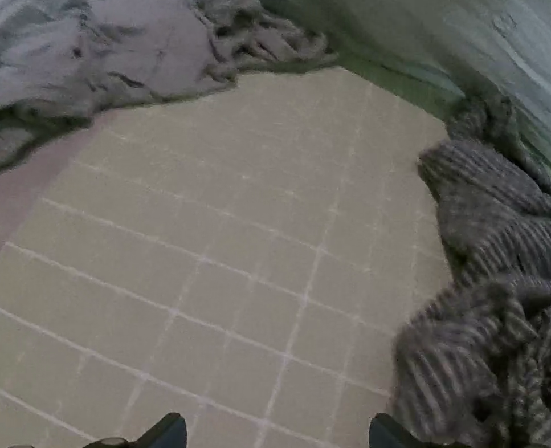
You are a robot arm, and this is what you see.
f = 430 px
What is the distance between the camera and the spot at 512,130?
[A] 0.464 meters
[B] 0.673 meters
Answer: A
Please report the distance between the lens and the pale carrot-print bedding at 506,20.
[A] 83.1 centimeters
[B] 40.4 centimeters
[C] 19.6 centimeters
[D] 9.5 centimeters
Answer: B
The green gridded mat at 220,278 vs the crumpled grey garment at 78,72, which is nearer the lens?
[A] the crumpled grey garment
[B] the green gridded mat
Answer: B
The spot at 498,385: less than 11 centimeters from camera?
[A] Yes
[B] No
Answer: B
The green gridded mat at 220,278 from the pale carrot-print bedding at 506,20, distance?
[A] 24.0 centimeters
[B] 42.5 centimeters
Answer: B
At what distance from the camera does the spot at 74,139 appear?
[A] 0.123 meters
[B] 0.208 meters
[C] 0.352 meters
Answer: C
